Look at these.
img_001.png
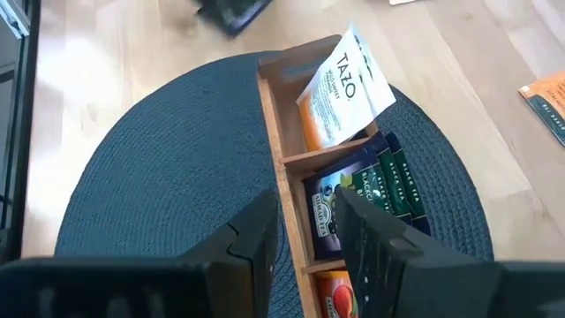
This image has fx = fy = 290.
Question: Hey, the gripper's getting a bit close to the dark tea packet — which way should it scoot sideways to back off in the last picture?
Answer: left

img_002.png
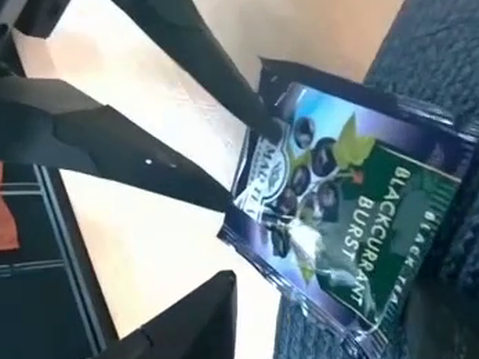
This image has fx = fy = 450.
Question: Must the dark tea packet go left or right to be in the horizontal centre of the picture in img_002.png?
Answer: left

